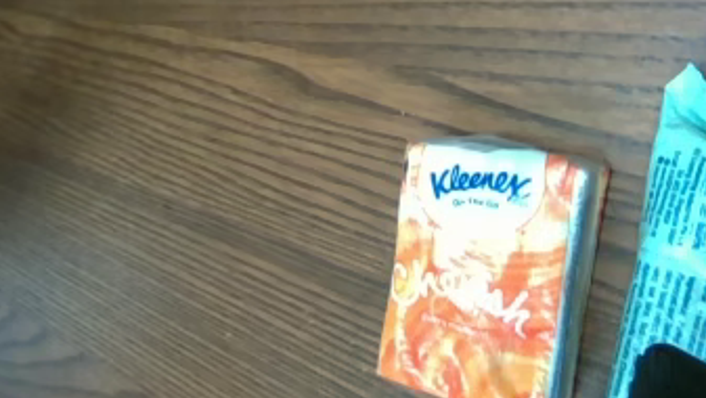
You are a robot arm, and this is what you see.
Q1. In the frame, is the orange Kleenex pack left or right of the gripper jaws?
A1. Right

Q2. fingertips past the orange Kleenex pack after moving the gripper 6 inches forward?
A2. Yes

